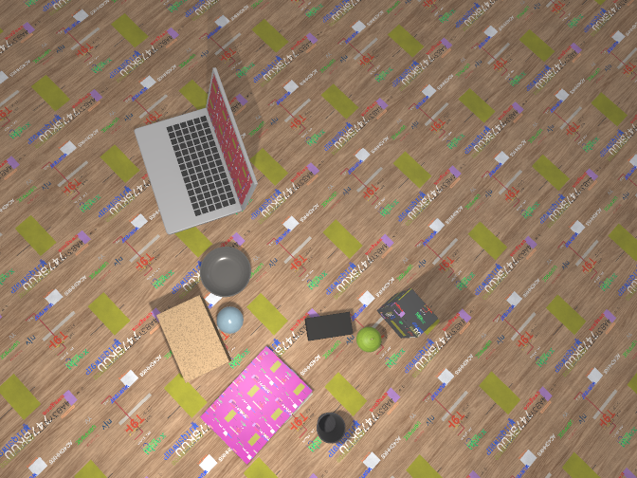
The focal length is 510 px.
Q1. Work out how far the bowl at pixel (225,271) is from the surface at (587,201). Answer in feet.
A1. 3.4 ft

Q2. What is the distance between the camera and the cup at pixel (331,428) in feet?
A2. 4.2 ft

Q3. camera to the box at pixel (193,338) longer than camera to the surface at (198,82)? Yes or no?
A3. No

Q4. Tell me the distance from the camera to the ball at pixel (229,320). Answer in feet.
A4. 4.0 ft

